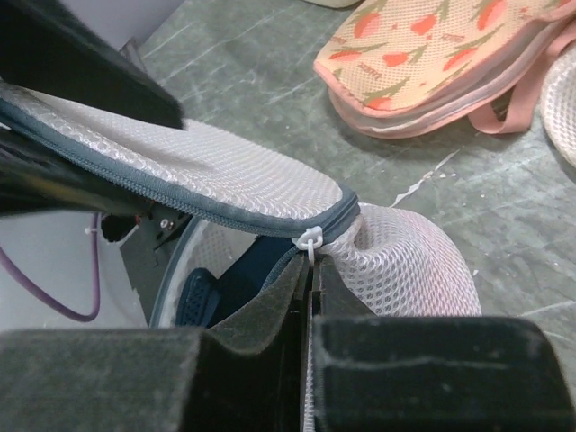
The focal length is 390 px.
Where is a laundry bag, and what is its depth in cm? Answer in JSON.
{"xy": [419, 60], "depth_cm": 33.4}
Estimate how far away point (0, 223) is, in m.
0.612
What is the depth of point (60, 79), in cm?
13.2
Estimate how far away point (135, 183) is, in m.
0.122
